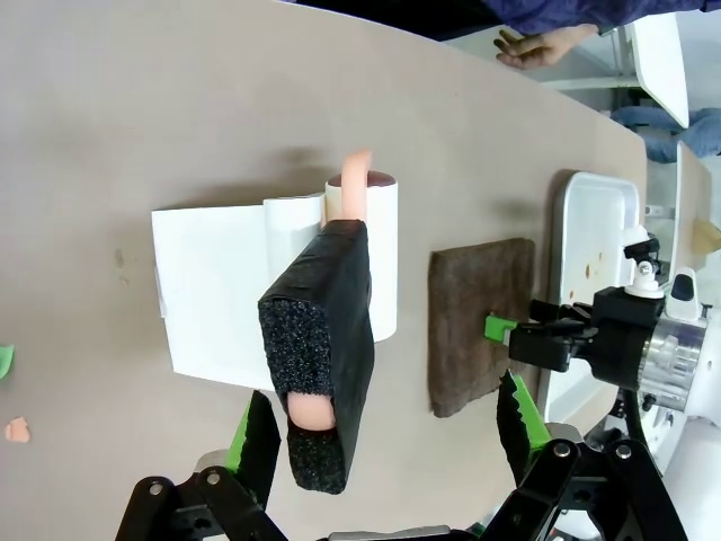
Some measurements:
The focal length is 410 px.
What's the depth of point (647, 250) in this frame, in millimeters? Number only.
291
Need to know how much deeper point (451, 378) is than point (421, 175). [millimeters] Number only.
54
Does the camera see point (135, 370) from a shorter distance than point (412, 453)? (yes/no)
yes
how far is point (558, 245) from point (451, 378) in real life
[millimeters] Number only.
223
Quick one: depth of point (20, 364), in millimeters? Number only.
178
what depth is point (558, 245) at
[millimeters] Number only.
463
need distance point (20, 364) to point (647, 250)
[millimeters] Number only.
468
Let me check the distance from point (421, 175) to point (135, 370). [millimeters] Number only.
264
